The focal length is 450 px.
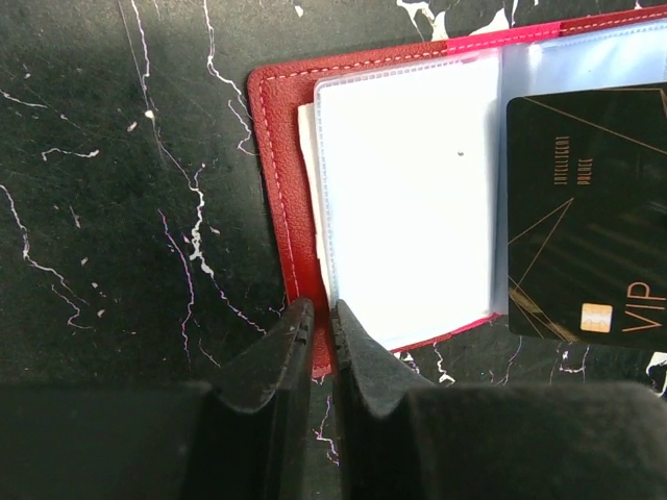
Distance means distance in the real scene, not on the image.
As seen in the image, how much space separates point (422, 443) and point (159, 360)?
0.127 m

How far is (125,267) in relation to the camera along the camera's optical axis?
0.128 meters

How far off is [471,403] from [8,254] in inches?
5.02

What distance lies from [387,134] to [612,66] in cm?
8.1

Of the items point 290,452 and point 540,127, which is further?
point 540,127

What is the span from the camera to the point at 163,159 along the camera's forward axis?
4.76 inches

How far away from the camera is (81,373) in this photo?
135mm

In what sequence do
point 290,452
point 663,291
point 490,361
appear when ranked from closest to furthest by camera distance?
point 290,452 < point 663,291 < point 490,361

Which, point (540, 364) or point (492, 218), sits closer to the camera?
point (492, 218)

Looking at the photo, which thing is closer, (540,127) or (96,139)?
(96,139)

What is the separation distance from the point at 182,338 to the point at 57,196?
0.180ft

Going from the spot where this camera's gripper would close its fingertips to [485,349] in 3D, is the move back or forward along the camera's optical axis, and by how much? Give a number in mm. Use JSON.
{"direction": "forward", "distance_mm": 40}

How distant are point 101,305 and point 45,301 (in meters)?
0.014

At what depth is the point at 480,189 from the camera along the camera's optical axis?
5.91 inches

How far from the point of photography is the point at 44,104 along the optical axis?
0.107m

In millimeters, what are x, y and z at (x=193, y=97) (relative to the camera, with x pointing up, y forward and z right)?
(40, 118, -37)

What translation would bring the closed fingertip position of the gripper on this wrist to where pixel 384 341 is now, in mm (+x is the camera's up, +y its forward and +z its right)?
(-14, 13, 23)

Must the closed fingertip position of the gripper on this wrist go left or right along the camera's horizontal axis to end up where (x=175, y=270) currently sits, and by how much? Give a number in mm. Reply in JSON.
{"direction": "left", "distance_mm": 42}

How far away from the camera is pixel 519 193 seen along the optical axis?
0.147 m

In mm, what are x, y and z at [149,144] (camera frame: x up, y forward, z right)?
(28, 118, -49)

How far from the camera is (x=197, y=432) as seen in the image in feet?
0.124

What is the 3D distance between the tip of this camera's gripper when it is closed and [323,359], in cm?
2.3

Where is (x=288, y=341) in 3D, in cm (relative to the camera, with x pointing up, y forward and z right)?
(-2.1, 10.3, -1.0)

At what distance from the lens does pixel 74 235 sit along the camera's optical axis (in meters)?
0.120

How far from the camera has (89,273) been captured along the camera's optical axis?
125 mm

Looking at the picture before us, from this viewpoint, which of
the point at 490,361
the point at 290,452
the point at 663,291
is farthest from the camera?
the point at 490,361
